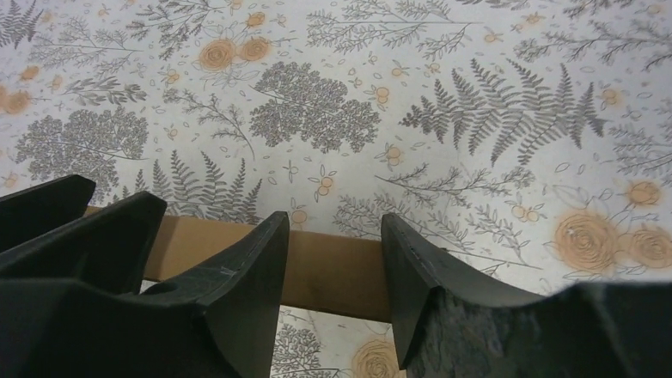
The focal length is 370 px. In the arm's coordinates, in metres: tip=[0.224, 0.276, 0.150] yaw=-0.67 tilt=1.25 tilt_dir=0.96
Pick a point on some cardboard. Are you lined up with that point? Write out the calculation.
Cardboard: pixel (333, 277)
Going straight down, the gripper lands at: (371, 267)
Gap right in the image ≈ -0.002 m
Gap up in the image ≈ -0.021 m
Image right, in the arm's axes = (cos(yaw), sin(yaw)) = (cos(-0.67), sin(-0.67)) = (0.784, -0.621)
Image up, in the arm's axes = (-sin(yaw), cos(yaw)) = (0.621, 0.784)
Move = gap right × image right + gap up × image up = -0.002 × (0.784, -0.621) + (-0.021) × (0.621, 0.784) = (-0.015, -0.015) m
Target = tip + move = (0.224, 0.276) + (-0.015, -0.015) = (0.209, 0.261) m
Length of the move = √((-0.015)² + (-0.015)²) = 0.021 m
Lined up (within 0.02 m)? 0.021 ≥ 0.02, so no
